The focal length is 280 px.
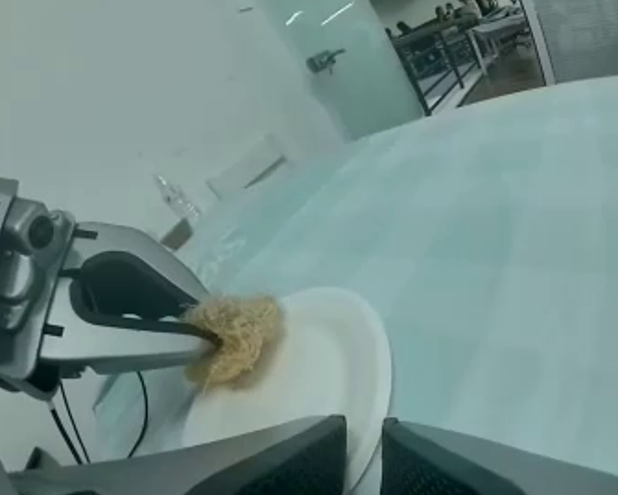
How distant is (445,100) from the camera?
2.71 meters

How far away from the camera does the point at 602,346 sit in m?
0.06

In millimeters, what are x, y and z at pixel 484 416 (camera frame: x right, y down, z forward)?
(61, 61, 76)

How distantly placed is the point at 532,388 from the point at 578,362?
2.0 cm

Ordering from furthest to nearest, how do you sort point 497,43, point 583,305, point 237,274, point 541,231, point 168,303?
point 497,43 → point 237,274 → point 168,303 → point 541,231 → point 583,305

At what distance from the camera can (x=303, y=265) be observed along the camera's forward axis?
252 millimetres

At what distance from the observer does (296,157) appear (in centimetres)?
120.2

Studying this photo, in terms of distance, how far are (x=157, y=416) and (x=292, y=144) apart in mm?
1138

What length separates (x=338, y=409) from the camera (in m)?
0.12

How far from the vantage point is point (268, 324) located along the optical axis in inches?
6.44

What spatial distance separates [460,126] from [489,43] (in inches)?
177.00

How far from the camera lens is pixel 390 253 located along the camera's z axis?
7.30 inches

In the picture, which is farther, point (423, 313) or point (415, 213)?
point (415, 213)

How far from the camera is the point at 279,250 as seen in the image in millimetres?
314

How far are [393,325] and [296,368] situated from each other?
6.5cm

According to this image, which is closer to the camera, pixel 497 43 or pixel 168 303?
pixel 168 303

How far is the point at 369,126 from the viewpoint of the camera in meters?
1.45

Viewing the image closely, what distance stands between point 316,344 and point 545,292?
12.6 centimetres

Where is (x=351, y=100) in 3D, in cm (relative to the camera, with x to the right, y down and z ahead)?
(19.8, -77.0, 137.4)

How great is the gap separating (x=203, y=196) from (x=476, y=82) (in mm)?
3751

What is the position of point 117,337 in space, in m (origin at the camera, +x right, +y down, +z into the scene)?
(-0.105, 0.045, 0.137)

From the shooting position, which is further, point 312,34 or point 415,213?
point 312,34

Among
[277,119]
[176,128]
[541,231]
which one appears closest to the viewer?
[541,231]
